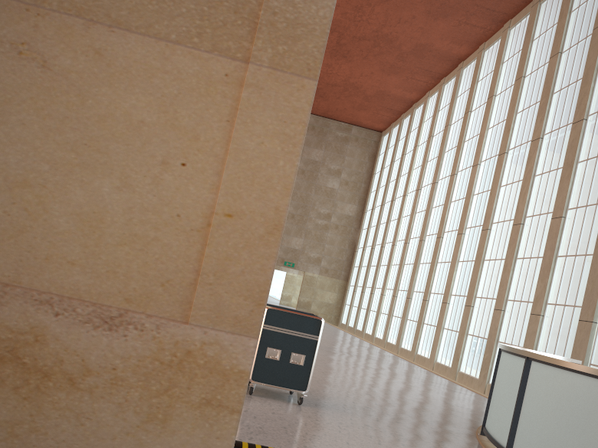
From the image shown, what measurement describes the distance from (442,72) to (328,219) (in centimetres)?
2010

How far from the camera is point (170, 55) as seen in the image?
5320mm

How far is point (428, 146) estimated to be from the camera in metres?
43.7

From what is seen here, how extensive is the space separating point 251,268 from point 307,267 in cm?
5441

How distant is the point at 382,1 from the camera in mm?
35741

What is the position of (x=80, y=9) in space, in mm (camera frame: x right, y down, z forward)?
(-1633, -1601, 5267)

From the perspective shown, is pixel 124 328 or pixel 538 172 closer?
pixel 124 328

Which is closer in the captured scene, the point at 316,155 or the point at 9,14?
the point at 9,14

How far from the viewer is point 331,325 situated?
48329 mm

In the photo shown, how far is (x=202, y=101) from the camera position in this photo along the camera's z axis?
17.5 ft

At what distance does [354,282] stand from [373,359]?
3229cm

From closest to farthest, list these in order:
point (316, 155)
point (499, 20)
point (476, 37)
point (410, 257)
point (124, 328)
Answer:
point (124, 328) < point (499, 20) < point (476, 37) < point (410, 257) < point (316, 155)

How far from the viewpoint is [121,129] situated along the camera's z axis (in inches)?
206

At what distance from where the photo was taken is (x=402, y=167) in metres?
50.1

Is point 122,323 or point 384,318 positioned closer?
point 122,323

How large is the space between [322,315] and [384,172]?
13.6 metres

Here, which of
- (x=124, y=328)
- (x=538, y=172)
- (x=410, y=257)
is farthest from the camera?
(x=410, y=257)

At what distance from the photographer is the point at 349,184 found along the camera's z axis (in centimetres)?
6052

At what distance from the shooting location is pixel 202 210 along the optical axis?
5259 millimetres

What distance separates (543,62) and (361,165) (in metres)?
32.1

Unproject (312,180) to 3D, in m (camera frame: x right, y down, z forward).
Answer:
(1.19, -3.81, 60.15)

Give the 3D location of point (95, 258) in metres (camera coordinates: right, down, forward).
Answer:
(-1.53, 0.26, 5.14)

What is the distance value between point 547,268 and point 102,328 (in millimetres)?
21045
